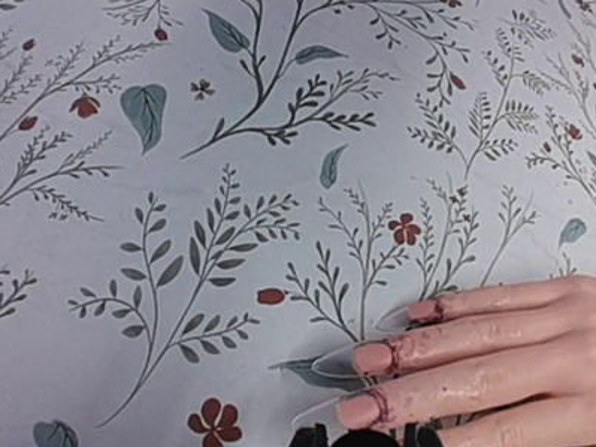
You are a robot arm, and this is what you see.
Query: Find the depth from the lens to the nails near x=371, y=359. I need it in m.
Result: 0.153 m.
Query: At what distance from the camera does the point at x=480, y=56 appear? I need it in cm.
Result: 27.0 cm.
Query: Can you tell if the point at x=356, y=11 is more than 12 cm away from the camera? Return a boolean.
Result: True
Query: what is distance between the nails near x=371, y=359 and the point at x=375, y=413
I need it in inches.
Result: 0.9 in.
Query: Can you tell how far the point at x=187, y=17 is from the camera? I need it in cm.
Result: 22.5 cm.
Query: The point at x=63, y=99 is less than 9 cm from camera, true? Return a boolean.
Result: False
